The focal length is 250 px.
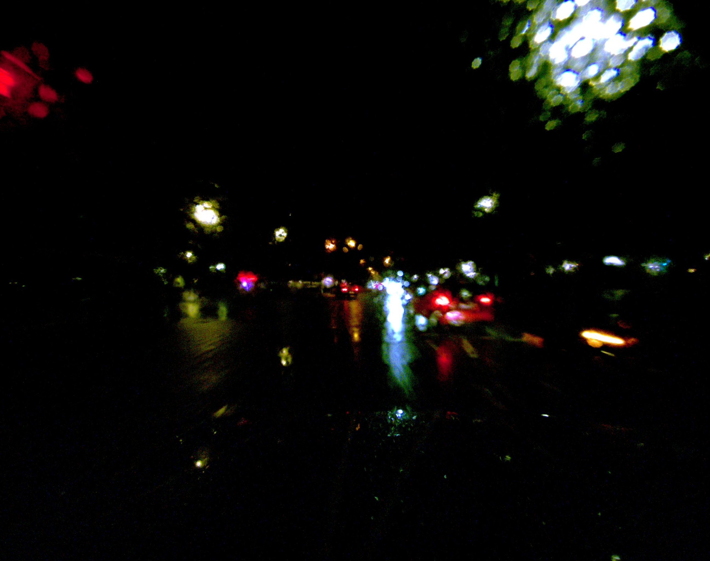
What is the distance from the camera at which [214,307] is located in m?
19.1

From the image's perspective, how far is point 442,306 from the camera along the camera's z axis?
23.3ft

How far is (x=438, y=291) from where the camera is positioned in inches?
288

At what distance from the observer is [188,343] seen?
704 centimetres

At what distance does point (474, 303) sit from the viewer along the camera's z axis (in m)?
6.98

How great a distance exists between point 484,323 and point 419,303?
2.53 metres

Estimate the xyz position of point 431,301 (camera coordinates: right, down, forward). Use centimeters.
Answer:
(241, 58, 802)

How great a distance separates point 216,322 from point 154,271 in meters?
3.19

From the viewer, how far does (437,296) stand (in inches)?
299

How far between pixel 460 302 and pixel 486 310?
836 millimetres

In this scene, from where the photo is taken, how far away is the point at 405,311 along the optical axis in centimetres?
1281

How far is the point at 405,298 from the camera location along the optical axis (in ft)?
68.1

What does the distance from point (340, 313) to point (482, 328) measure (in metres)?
7.83

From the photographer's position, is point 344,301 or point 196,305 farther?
point 196,305

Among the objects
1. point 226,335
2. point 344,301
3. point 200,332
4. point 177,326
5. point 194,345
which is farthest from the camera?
point 344,301

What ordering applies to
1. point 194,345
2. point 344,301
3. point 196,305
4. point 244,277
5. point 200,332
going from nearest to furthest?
point 194,345
point 200,332
point 344,301
point 196,305
point 244,277

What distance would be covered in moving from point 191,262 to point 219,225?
1224cm

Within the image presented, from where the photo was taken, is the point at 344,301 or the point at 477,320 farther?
the point at 344,301

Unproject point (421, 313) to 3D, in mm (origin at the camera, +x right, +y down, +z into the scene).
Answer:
(2319, 1062, 8878)

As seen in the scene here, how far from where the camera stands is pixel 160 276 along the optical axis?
10.4 meters

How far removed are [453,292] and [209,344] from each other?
23.0 ft

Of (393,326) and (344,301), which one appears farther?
(344,301)

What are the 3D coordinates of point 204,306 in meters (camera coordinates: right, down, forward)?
(-12.35, 1.87, 20.27)
